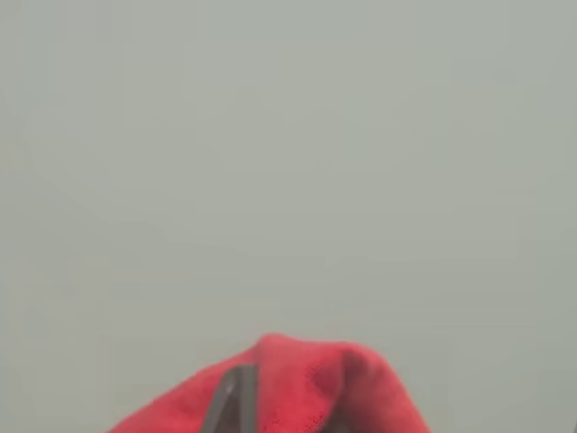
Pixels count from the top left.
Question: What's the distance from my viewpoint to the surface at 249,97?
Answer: The surface at 249,97 sits about 52.7 cm away.

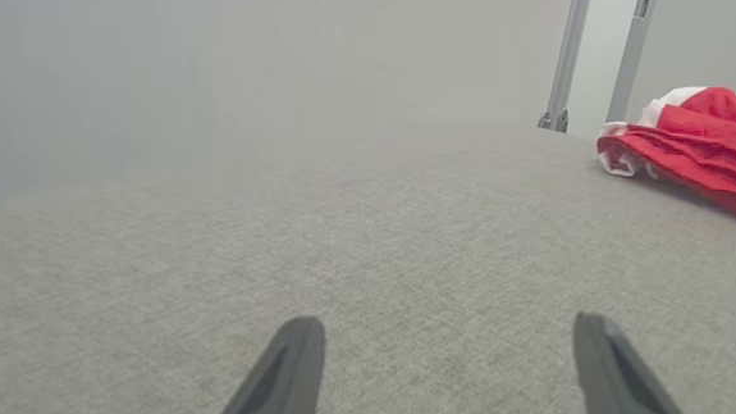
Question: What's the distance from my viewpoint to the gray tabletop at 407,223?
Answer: The gray tabletop at 407,223 sits about 31.2 cm away.

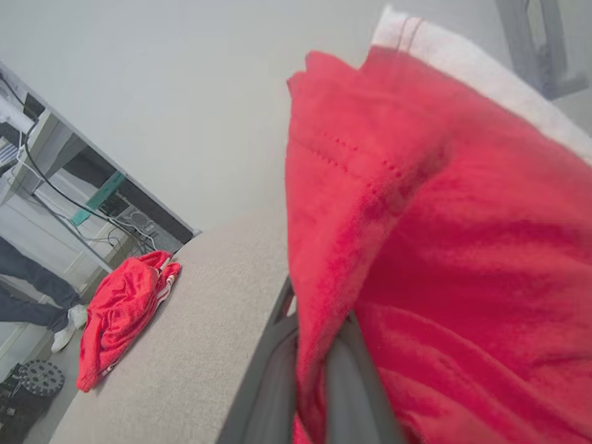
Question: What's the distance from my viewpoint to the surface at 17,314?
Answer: The surface at 17,314 sits about 168.2 cm away.

